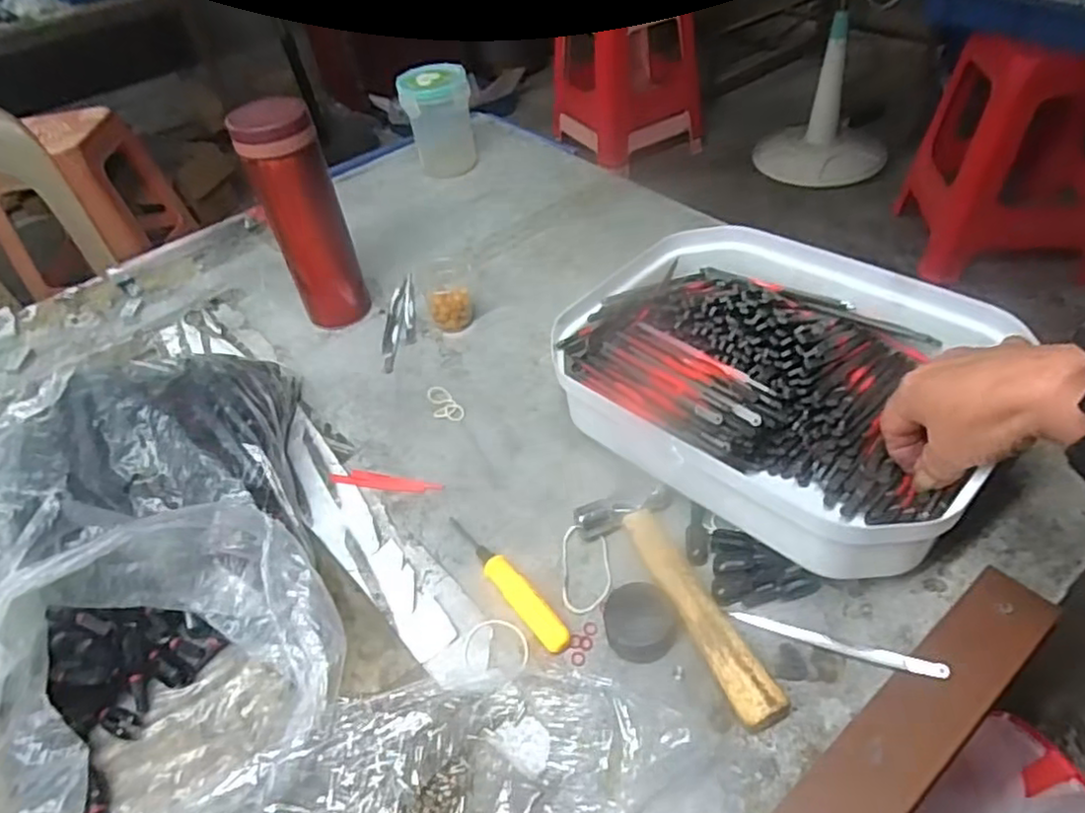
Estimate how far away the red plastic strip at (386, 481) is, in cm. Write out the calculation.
Opposite edges: (332, 474), (439, 490)
Actual size across the view: about 7.6 cm
Apparent size = sqrt((439 - 332)^2 + (490 - 474)^2) = 108 px
Focal length: about 680 px
Depth = focal length * actual size / apparent size = 680 * 7.6 / 108 = 47.9 cm
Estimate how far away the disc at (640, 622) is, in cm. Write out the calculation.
Opposite edges: (640, 581), (640, 663)
Actual size across the view: about 4.5 cm
Apparent size = 663 - 581 = 82 px
Depth = focal length * actual size / apparent size = 680 * 4.5 / 82 = 37.3 cm
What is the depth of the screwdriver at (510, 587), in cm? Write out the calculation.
Opposite edges: (452, 518), (564, 651)
Actual size across the view: about 10.5 cm
Apparent size = sqrt((564 - 452)^2 + (651 - 518)^2) = 174 px
Depth = focal length * actual size / apparent size = 680 * 10.5 / 174 = 41.0 cm
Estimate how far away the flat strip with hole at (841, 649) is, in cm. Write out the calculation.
Opposite edges: (730, 616), (951, 674)
Actual size across the view: about 12.0 cm
Apparent size = sqrt((951 - 730)^2 + (674 - 616)^2) = 228 px
Depth = focal length * actual size / apparent size = 680 * 12.0 / 228 = 35.8 cm
